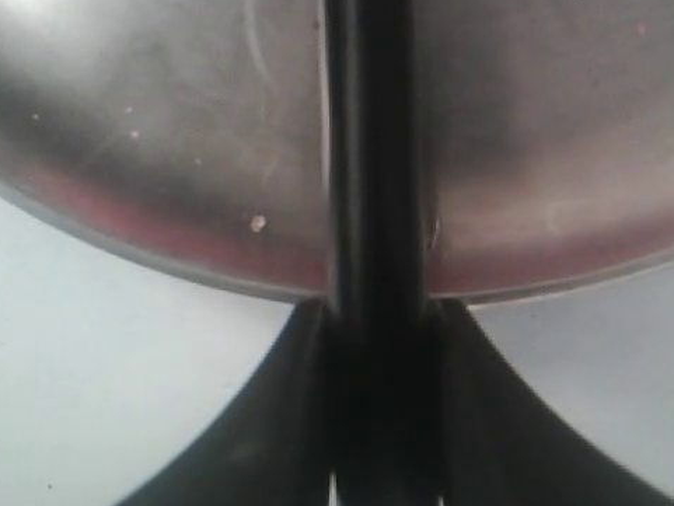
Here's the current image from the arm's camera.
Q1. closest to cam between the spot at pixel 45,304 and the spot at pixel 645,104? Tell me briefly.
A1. The spot at pixel 645,104, by the look of it.

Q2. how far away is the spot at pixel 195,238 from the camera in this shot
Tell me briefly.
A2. Roughly 137 millimetres from the viewpoint.

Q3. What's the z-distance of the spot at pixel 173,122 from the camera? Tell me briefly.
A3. Depth: 132 millimetres.

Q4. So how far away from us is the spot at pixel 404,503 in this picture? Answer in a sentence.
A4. The spot at pixel 404,503 sits about 68 millimetres away.

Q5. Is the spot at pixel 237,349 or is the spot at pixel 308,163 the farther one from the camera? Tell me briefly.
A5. Probably the spot at pixel 237,349.

